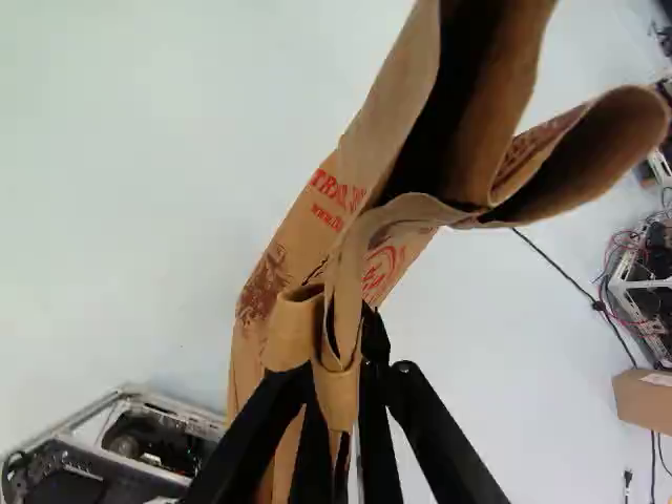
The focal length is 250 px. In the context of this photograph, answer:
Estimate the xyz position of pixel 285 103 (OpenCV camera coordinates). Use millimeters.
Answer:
(-228, -599, 940)

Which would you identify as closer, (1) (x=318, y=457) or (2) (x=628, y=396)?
(1) (x=318, y=457)

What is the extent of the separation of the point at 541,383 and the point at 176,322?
1363 millimetres

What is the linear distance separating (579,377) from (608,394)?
19.7 centimetres

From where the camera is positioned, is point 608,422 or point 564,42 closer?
point 608,422

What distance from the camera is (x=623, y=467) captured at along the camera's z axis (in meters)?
1.05

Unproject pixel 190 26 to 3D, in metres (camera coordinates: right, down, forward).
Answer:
(-0.565, -0.860, 0.888)

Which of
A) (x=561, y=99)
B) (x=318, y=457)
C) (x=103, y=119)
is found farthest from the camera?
(x=561, y=99)

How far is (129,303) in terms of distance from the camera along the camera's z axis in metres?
0.70

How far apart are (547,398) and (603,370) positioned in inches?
14.54

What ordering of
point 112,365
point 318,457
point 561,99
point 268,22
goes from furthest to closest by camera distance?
point 561,99
point 268,22
point 112,365
point 318,457

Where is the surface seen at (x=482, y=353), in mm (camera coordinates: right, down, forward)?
(531, 351, 979)

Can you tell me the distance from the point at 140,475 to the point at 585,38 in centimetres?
298.6

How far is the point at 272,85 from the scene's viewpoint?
938 mm

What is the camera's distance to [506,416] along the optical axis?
3.134 feet

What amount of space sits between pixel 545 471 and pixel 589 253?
101.3 cm

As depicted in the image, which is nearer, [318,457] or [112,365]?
[318,457]

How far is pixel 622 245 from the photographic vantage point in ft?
4.26

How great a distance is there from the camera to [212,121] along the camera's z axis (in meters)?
0.85

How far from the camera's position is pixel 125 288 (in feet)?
2.30

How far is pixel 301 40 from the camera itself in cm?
100.8

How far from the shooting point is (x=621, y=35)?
1809 millimetres

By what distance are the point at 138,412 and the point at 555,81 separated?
2375 millimetres
